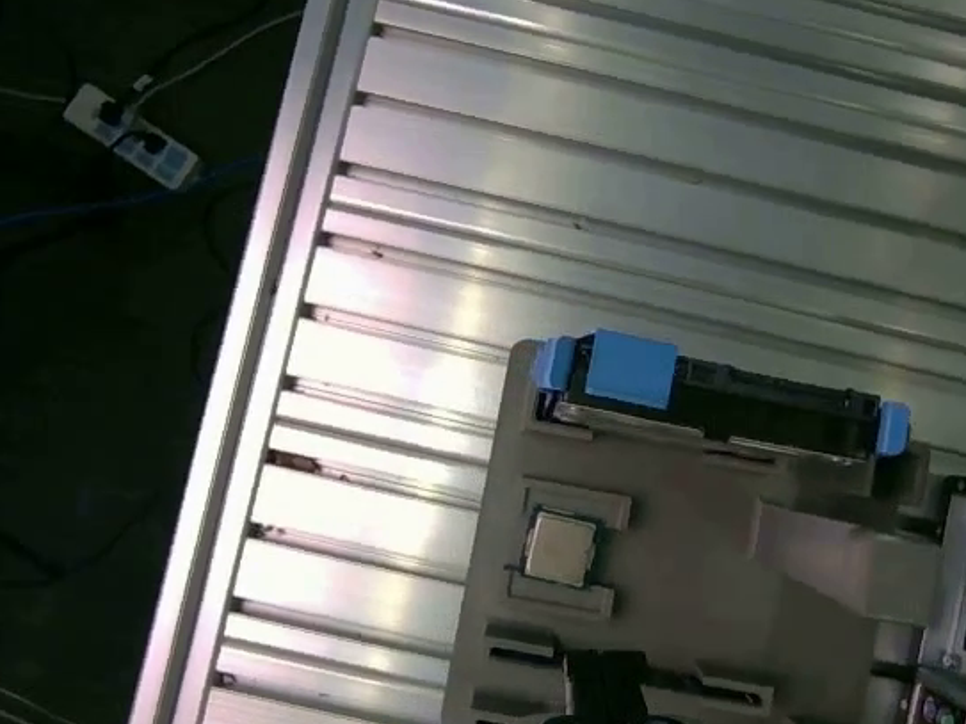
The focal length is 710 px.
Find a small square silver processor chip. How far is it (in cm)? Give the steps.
Location: (563, 543)
Edge pixels: (553, 580), (567, 515)
Span in the image = √((567 - 553)² + (580 - 515)²) = 66 px
Physical span ≈ 3.3 cm
Depth = focal length · physical span / span in the image = 710 · 3.3 / 66 = 35.5 cm
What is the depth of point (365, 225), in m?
0.38
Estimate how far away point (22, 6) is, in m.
1.20
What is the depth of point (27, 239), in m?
1.18
